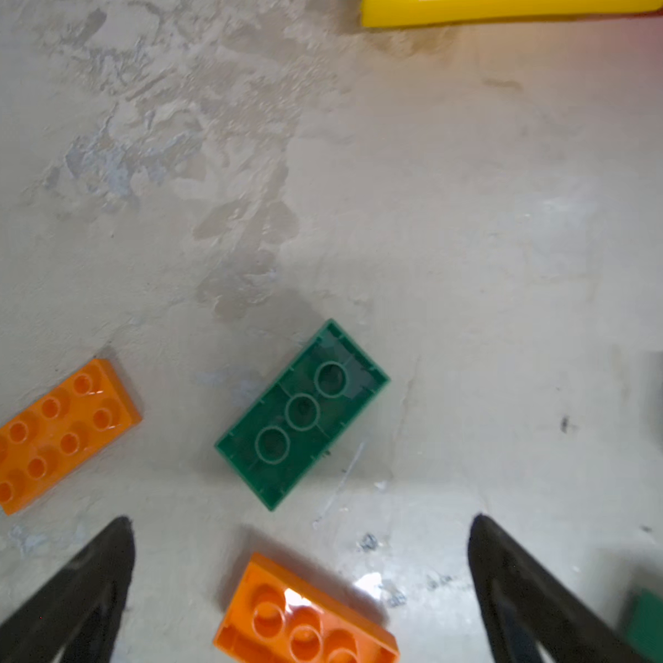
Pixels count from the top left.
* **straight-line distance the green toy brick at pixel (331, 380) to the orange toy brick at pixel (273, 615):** 3 in
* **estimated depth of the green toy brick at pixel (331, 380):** 6 in
